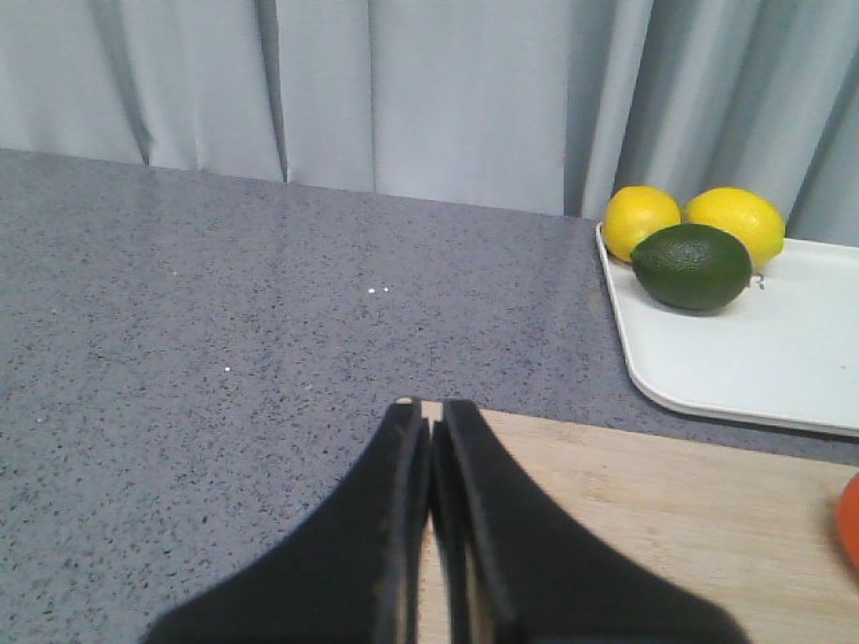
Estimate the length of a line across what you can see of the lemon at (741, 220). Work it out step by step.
Physical size ≈ 7.7 cm
Edge pixels: (702, 194), (781, 247)
Apparent size = √((781 - 702)² + (247 - 194)²) = 95 px
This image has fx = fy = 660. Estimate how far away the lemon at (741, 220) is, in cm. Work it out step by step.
Depth = focal length × physical size / apparent size = 660 × 7.7 / 95 = 53.5 cm
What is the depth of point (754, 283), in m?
0.566
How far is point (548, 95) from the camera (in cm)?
59.5
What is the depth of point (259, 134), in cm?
62.6
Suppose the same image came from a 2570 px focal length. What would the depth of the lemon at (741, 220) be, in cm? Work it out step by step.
Depth = focal length × physical size / apparent size = 2570 × 7.7 / 95 = 208.3 cm
